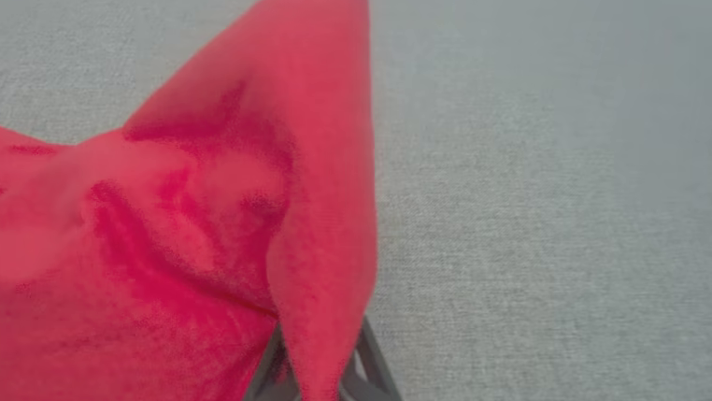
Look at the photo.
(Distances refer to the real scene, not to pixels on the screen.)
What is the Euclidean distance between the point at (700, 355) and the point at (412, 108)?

0.148 m

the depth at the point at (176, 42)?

0.266 m

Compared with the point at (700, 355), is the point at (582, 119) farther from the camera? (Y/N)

Y

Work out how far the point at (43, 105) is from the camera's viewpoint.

0.222 m

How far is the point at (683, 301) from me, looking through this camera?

0.166 m

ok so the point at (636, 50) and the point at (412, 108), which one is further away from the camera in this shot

The point at (636, 50)

